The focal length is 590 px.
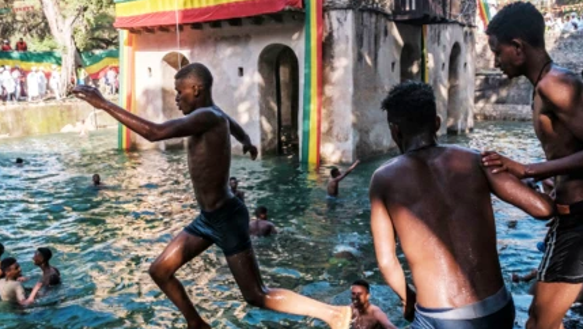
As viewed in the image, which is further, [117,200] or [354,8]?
[354,8]

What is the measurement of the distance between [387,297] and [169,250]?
3.56m

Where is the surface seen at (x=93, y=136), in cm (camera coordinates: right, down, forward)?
(-868, -122, 2623)

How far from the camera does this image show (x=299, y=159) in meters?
19.2

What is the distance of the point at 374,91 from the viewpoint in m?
19.1

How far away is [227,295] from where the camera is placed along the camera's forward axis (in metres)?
8.03

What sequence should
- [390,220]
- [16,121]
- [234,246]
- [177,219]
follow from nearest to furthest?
[390,220] < [234,246] < [177,219] < [16,121]

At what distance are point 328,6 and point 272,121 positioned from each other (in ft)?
14.7

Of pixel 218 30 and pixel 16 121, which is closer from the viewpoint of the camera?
pixel 218 30

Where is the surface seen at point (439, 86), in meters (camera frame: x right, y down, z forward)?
(6.02, -3.17, 23.48)

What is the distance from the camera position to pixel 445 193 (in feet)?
9.47

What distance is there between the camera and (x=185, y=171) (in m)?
17.8

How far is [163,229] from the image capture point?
11427 millimetres

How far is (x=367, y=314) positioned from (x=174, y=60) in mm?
17617

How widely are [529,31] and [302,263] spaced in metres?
6.52

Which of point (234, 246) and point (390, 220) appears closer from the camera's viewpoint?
point (390, 220)

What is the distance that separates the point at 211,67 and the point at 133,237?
1060 centimetres

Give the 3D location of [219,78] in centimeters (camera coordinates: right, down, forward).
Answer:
(-246, -297, 2035)

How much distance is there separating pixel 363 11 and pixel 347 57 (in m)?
1.72

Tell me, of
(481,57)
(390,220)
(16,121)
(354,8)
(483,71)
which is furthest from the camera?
(481,57)

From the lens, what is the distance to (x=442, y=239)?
9.43 feet

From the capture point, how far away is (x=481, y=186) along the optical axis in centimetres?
290

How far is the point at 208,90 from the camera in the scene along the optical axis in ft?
17.0
